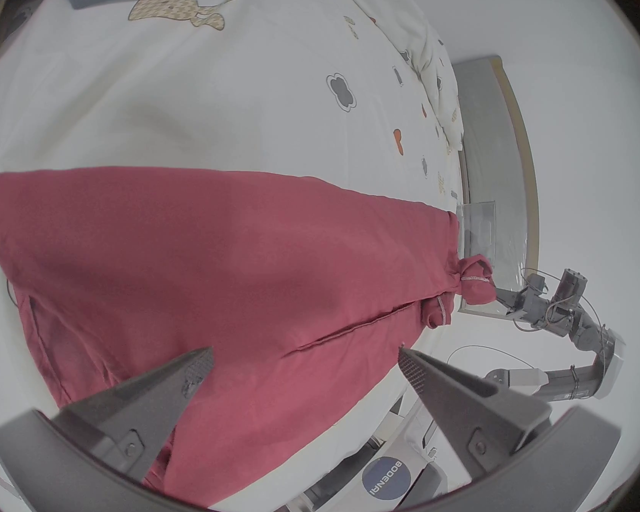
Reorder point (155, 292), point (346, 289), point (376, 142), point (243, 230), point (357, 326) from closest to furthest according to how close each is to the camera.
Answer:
point (155, 292) < point (243, 230) < point (346, 289) < point (357, 326) < point (376, 142)

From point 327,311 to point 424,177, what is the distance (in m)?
0.362

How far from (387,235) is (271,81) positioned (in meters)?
0.176

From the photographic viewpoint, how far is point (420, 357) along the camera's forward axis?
8.0cm

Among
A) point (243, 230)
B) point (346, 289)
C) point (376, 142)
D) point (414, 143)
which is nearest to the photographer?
point (243, 230)

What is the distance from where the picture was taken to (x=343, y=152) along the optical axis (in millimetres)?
175

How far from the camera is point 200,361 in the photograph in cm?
7.3

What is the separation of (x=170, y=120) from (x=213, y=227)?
0.209 feet

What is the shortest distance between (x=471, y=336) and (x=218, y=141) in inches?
41.94

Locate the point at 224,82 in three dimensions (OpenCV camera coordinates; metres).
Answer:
(-0.057, -0.109, 0.089)

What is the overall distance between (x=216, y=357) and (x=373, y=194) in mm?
209

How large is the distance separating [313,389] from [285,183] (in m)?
0.161

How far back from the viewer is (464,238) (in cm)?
62.8

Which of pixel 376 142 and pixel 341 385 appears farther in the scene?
pixel 376 142

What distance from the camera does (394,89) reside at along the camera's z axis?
27.6cm

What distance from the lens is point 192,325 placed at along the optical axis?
0.083 metres

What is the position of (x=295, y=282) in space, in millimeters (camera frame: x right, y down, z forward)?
(-16, 17, 127)

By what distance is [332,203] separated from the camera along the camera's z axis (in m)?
0.149

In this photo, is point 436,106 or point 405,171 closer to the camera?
point 405,171

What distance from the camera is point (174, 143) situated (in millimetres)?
76

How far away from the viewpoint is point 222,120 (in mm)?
93

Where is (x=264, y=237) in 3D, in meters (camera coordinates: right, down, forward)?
(-0.031, -0.010, 0.108)

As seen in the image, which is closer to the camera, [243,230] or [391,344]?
[243,230]
